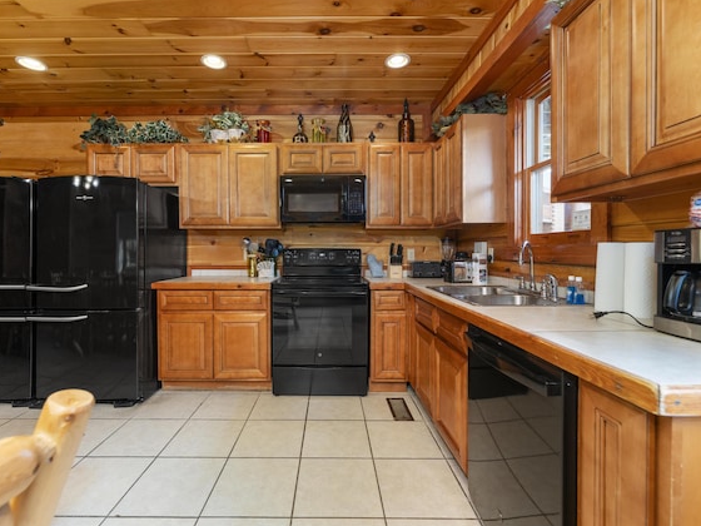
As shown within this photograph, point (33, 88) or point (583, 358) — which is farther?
point (33, 88)

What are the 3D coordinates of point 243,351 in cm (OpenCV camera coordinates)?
(-84, 69, 274)

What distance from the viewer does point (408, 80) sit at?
2.97 meters

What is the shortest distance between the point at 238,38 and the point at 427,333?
2.31 meters

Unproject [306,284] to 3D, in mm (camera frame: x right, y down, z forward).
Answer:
(-349, 170, 2731)

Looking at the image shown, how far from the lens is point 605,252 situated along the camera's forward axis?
1.39 m

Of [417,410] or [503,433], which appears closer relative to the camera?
[503,433]

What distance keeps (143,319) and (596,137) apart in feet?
9.24

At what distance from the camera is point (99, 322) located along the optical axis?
2435 mm

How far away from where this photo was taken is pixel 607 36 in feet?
3.98

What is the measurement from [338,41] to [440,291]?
5.91ft

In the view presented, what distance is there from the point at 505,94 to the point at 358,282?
169 cm

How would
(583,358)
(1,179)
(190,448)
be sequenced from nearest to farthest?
1. (583,358)
2. (190,448)
3. (1,179)

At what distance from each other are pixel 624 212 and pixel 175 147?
3.09m

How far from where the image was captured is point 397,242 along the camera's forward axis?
11.3ft

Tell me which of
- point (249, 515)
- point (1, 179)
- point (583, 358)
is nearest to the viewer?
point (583, 358)

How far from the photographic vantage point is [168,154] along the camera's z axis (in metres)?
2.96

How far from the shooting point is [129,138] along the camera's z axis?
9.82ft

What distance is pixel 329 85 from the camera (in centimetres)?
303

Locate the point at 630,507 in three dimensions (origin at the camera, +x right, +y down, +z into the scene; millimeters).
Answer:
(580, 511, 775)

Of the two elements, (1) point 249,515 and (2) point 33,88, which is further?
(2) point 33,88

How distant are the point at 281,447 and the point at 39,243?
7.20 ft

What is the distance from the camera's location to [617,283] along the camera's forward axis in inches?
53.4
